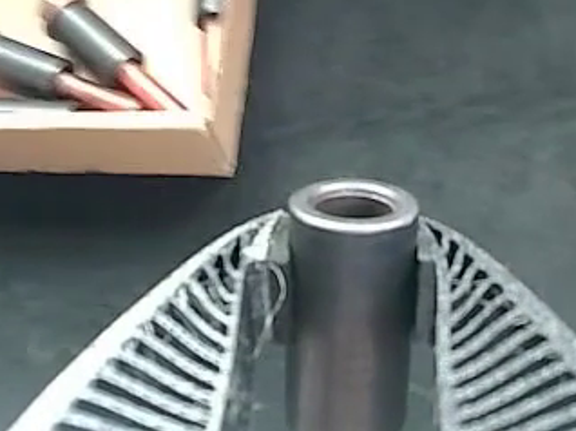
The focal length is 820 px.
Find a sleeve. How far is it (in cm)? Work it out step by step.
Position in the image: (352, 325)
Endpoints: (287, 315), (414, 316)
Size in pixels = √((414 − 287)² + (316 − 315)²) = 127 px
True size ≈ 1.9 cm
Distance from the camera = focal length × true size / size in pixels = 820 × 1.9 / 127 = 12.3 cm
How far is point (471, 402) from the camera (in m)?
0.093
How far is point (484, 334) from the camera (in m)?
0.103
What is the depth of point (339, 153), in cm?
30.7
